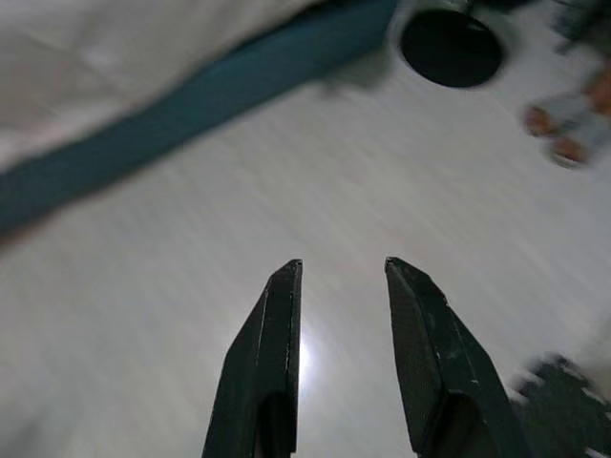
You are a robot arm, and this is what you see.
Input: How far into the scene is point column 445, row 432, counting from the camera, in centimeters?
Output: Approximately 7 cm
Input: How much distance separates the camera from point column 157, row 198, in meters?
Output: Approximately 0.86 m
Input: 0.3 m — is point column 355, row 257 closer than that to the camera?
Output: No
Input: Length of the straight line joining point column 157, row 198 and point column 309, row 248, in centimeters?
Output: Approximately 36 cm
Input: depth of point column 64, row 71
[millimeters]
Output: Approximately 611 mm
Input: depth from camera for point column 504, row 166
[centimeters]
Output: Approximately 92 cm
